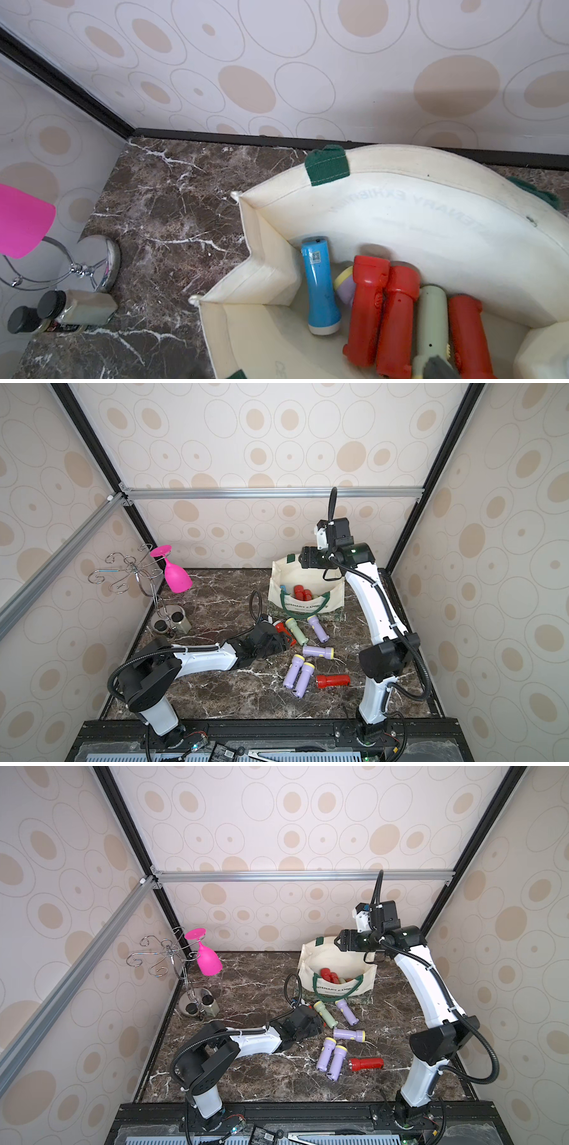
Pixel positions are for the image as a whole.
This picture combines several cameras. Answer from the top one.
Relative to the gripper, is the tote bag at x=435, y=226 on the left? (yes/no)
No.

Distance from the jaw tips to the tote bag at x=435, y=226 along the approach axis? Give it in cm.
Still 18.8 centimeters.

